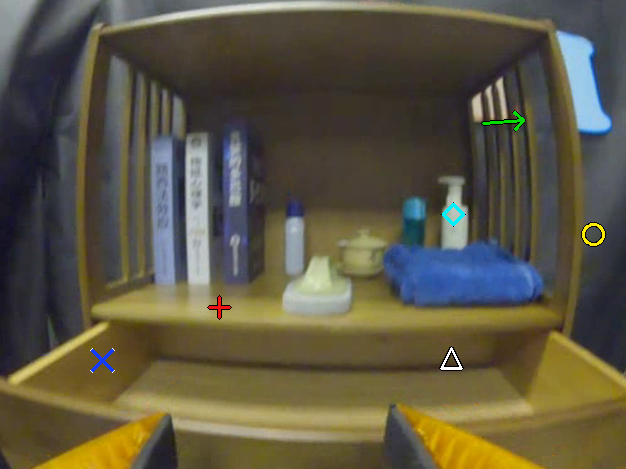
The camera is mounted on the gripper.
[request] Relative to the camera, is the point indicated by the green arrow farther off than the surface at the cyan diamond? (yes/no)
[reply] No
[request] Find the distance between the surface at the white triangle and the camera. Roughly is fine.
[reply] Roughly 0.52 m
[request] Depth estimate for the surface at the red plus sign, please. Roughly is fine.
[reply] Roughly 0.46 m
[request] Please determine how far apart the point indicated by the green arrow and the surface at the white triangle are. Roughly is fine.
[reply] Roughly 0.38 m
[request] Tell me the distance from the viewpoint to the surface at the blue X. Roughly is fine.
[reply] Roughly 0.38 m
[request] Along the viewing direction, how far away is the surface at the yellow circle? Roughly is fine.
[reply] Roughly 0.78 m
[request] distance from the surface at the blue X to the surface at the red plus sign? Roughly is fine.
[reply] Roughly 0.15 m
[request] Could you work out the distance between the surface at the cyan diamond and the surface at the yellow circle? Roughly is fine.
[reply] Roughly 0.43 m
